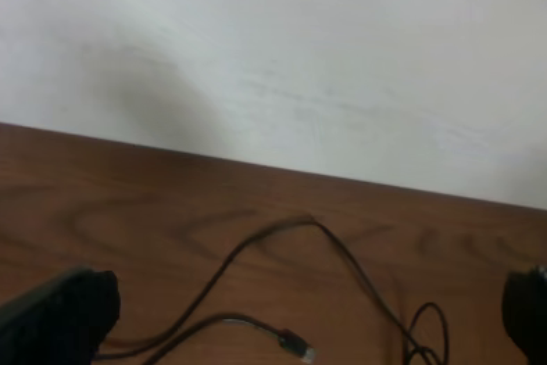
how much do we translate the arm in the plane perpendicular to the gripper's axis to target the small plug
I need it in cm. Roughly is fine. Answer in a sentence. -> The in-plane displacement between the gripper axis and the small plug amounts to 2 cm to the left and 34 cm down.
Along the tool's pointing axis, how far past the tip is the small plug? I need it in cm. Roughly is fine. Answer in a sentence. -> Only counting the approach direction, the small plug is forward of the fingertip plane by 26 cm.
